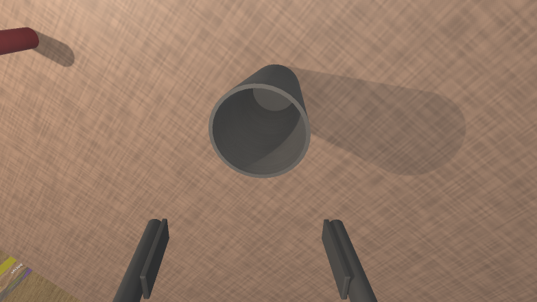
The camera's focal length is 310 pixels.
Q1. Shift the hand to face the spot at pixel <103, 22>: how much over and up or down?
Options: right by 14.8 cm / up by 7.0 cm | right by 14.8 cm / down by 7.0 cm | left by 14.8 cm / down by 7.0 cm | left by 14.8 cm / up by 7.0 cm
A1. left by 14.8 cm / up by 7.0 cm

Q2. how far do I still have to push forward to be even with the cup
Options: 9.7 cm | 17.2 cm
A2. 17.2 cm

Q3. Tell me how much farther the gripper must advance to line up with the spot at pixel <103, 22>.
Options: 16.5 cm | 23.8 cm
A3. 23.8 cm

